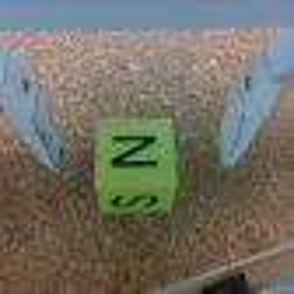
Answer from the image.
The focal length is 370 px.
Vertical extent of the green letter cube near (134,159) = 3.5cm
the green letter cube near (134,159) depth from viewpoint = 15.9cm
